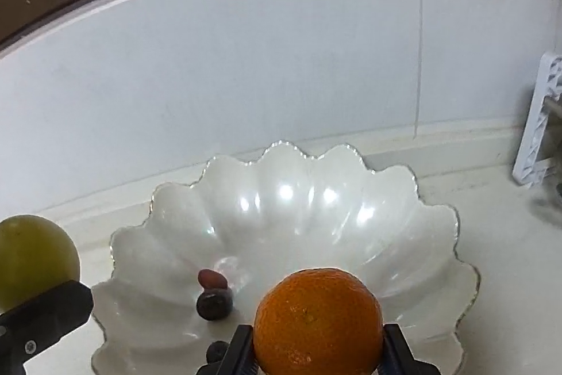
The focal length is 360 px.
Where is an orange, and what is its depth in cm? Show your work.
Position in the image: (319, 321)
Endpoints: (253, 334), (382, 334)
Span in pixels = 382 − 253 = 129 px
Real span ≈ 4.0 cm
Distance = focal length × real span ÷ span in pixels = 360 × 4.0 ÷ 129 = 11.2 cm
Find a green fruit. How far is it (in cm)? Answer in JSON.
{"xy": [29, 256], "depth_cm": 10.2}
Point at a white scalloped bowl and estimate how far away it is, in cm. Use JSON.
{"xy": [278, 214], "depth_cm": 34.3}
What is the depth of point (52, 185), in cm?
31.7
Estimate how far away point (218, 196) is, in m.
0.333
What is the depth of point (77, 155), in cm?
30.3
